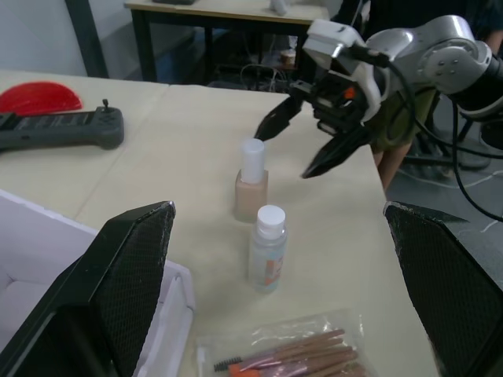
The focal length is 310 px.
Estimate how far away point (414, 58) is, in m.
0.313
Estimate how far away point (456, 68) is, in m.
0.304
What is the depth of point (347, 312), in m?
0.298
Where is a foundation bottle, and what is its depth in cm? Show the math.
Position in the image: (252, 178)
Edges: (236, 180), (267, 181)
Size in pixels = sqrt((267 - 236)^2 + (181 - 180)^2) = 31 px
Physical size: about 3.6 cm
Distance from the camera = focal length * physical size / size in pixels = 310 * 3.6 / 31 = 36.0 cm
